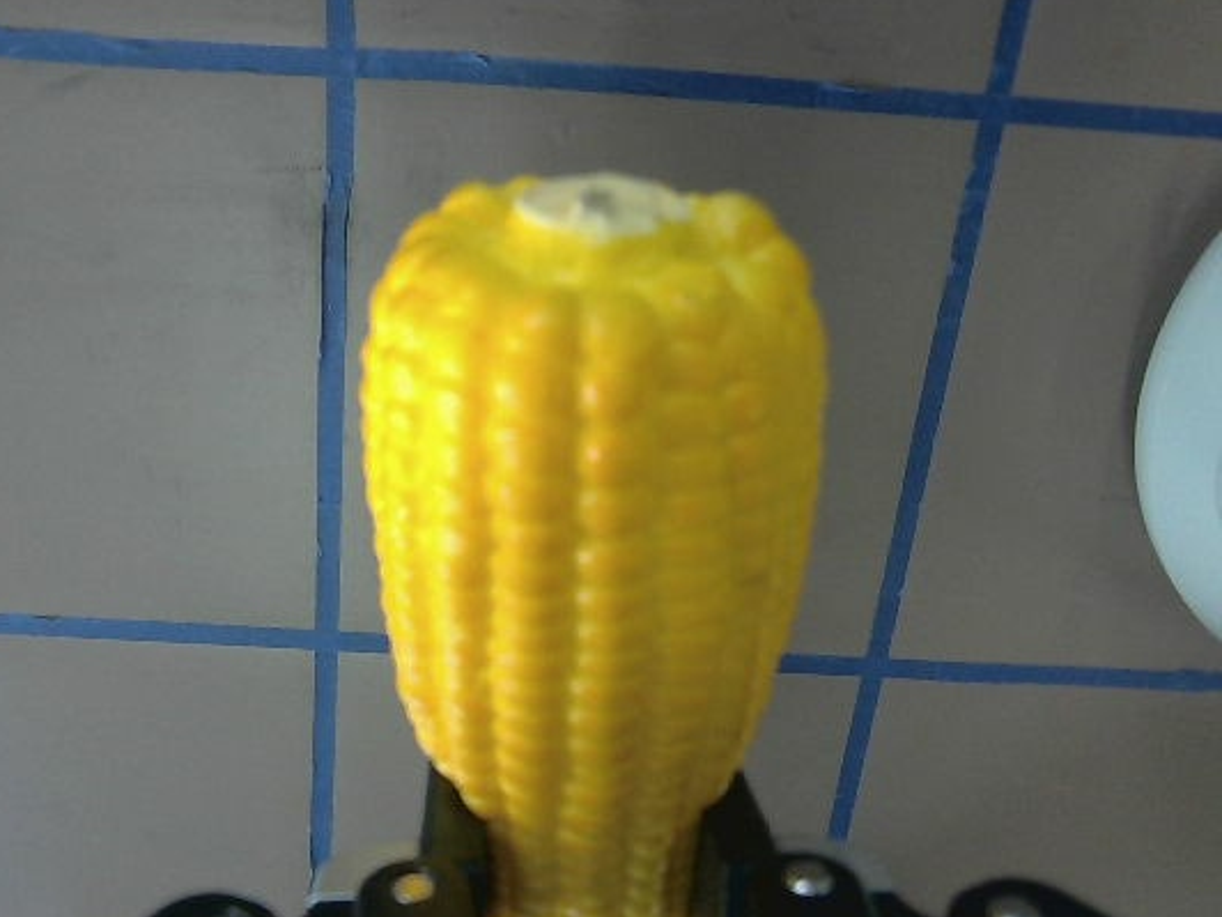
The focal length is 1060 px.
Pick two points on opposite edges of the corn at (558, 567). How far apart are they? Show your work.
Physical span ≈ 5.1 cm
Endpoints: (380, 567), (802, 567)
Apparent span = 802 − 380 = 422 px
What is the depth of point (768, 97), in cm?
39.0
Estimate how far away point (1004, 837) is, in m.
0.50
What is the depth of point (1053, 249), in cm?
41.0
